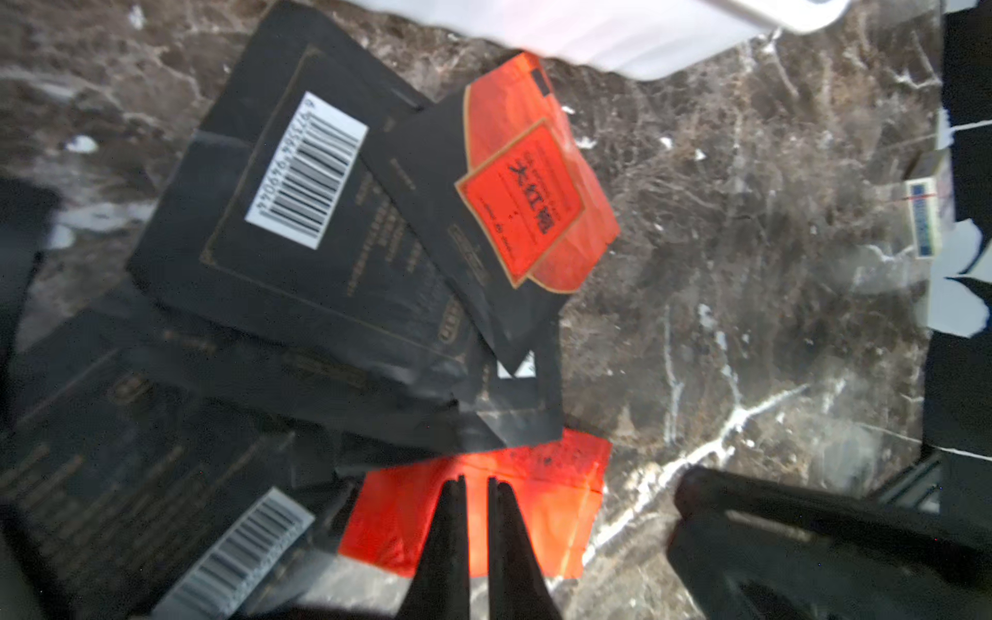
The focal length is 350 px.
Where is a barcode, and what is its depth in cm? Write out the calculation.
Position in the image: (297, 195)
Endpoints: (280, 234), (336, 109)
Span in the image = sqrt((336 - 280)^2 + (234 - 109)^2) = 137 px
True span ≈ 3.3 cm
Distance = focal length * true span / span in the image = 350 * 3.3 / 137 = 8.4 cm
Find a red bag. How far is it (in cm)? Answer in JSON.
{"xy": [556, 472], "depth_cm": 13.5}
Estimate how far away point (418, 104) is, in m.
0.104
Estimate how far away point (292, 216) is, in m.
0.083
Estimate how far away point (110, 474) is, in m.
0.080
